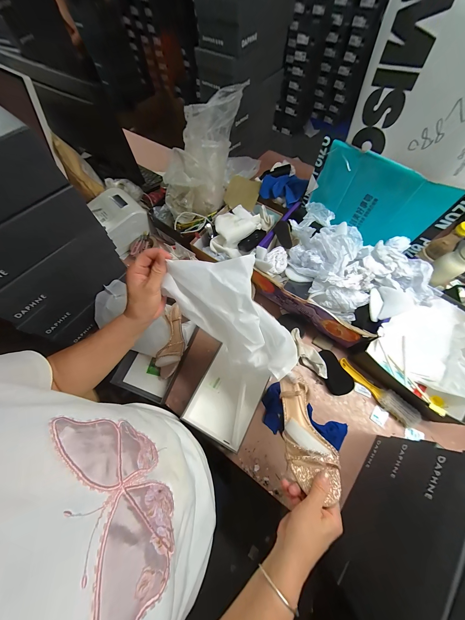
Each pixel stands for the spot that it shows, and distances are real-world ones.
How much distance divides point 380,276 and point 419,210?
168 mm

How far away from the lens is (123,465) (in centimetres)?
23.7

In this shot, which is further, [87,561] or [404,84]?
[404,84]

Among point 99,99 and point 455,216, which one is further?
point 99,99

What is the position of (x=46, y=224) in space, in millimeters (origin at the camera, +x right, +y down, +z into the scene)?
(-392, -179, 444)

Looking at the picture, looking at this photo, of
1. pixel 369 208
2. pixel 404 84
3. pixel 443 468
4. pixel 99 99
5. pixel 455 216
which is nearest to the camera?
pixel 443 468

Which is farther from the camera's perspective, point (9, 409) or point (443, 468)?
point (443, 468)

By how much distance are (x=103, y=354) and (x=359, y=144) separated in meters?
0.712

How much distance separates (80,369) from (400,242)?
768 mm

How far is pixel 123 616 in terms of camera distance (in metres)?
0.156

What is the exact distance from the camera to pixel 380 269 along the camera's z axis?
560 millimetres

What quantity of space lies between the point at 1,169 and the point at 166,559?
1.858ft

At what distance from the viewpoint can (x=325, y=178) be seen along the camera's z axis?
24.10 inches

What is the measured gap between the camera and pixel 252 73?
0.724 m

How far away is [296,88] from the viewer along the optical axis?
2.026 meters

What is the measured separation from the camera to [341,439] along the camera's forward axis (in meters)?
0.553

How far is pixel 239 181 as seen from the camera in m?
0.788

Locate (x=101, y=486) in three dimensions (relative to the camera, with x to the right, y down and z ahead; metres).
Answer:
(-0.129, 0.174, 0.209)

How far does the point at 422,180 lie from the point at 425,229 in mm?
126

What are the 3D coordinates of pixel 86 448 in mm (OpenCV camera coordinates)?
(-150, 142, 216)

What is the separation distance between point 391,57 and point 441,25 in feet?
0.234

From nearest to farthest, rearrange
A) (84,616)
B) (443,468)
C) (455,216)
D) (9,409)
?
(84,616), (9,409), (443,468), (455,216)

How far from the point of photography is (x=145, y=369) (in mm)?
637
